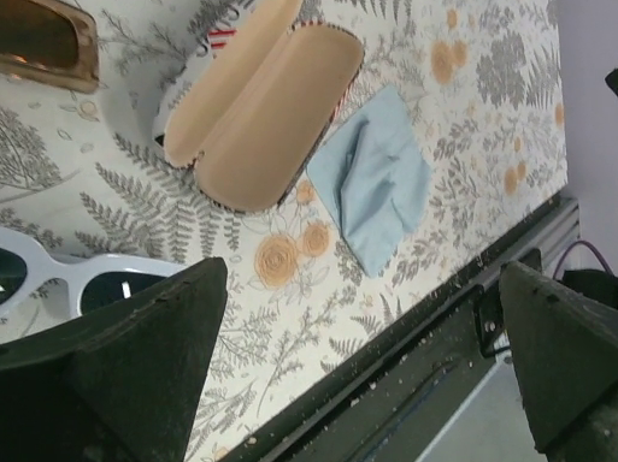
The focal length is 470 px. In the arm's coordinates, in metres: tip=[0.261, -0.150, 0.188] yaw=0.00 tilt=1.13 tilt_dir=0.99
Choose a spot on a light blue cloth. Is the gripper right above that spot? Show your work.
Light blue cloth: at (370, 173)
Going straight down, the gripper lands at: (125, 236)
Offset right in the picture ≈ 0.199 m
Offset up in the picture ≈ 0.045 m
Picture right, in the arm's axes = (cos(yaw), sin(yaw)) = (cos(0.00), sin(0.00)) = (1.000, 0.000)
Picture up, in the arm's axes = (-sin(yaw), cos(yaw)) = (0.000, 1.000)
Move = offset right * picture right + offset up * picture up = 0.199 * (1.000, 0.000) + 0.045 * (0.000, 1.000) = (0.199, 0.045) m
Goal = tip + move = (0.261, -0.150) + (0.199, 0.045) = (0.460, -0.105) m
Distance to move = sqrt(0.199^2 + 0.045^2) = 0.204 m
Lined up (within 0.02 m)? 0.204 >= 0.02, so no
